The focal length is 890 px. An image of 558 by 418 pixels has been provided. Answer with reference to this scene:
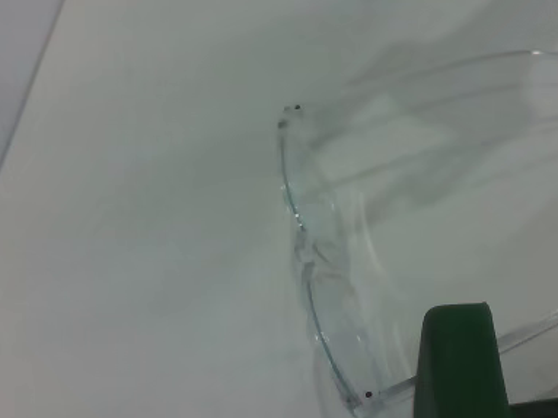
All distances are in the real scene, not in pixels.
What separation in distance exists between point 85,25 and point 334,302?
0.32 m

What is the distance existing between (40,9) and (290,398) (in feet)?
1.19

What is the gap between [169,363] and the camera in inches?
14.67

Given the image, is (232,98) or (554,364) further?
(232,98)

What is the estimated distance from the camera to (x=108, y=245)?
0.44 m

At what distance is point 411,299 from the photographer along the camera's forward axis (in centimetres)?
33.5

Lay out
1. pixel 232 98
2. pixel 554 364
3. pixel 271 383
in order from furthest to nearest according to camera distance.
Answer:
1. pixel 232 98
2. pixel 271 383
3. pixel 554 364

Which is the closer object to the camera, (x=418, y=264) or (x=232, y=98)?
(x=418, y=264)

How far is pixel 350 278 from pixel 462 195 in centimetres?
5.6

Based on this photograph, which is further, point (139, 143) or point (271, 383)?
point (139, 143)

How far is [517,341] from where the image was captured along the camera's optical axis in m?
0.30

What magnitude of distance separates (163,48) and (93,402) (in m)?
0.23

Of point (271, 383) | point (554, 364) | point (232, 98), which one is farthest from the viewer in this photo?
point (232, 98)

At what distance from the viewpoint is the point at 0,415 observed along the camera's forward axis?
0.40 metres

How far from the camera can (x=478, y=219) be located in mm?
344

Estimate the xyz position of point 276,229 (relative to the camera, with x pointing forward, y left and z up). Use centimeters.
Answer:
(39.2, 0.1, -0.9)

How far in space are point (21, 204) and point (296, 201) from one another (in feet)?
0.59

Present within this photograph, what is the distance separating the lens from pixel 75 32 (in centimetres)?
58.4

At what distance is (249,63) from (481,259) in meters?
0.20

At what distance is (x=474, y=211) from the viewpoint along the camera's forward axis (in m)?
0.35

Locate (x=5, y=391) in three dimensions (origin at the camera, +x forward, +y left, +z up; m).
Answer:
(0.409, 0.126, -0.084)

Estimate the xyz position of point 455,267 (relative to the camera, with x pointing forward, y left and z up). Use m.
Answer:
(0.335, -0.067, -0.022)

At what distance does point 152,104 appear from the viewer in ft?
1.63
